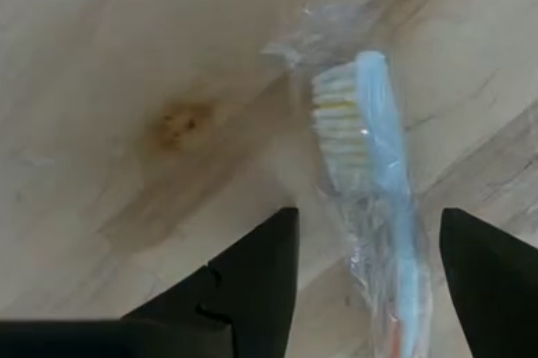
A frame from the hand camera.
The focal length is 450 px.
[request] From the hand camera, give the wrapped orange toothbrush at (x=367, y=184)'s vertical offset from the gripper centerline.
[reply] Up 1.3 centimeters
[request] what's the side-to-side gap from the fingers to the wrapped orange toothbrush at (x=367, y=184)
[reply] Left 0.1 centimeters
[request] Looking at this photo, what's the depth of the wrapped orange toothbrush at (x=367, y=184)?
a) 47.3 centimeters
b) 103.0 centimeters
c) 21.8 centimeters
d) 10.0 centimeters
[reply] d)
